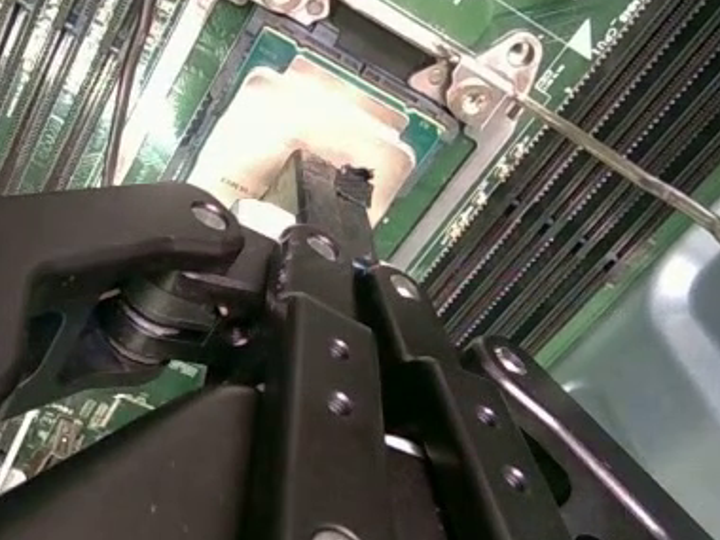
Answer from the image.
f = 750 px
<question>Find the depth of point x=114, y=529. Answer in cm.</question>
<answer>6.2 centimetres</answer>
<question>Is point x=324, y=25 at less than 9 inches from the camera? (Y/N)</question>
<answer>Y</answer>
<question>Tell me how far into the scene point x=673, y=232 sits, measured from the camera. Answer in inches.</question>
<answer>7.5 inches</answer>
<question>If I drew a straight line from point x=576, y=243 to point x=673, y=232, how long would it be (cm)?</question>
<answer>2.4 centimetres</answer>
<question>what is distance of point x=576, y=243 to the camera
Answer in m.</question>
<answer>0.187 metres</answer>
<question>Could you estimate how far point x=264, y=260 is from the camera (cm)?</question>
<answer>12.0 centimetres</answer>
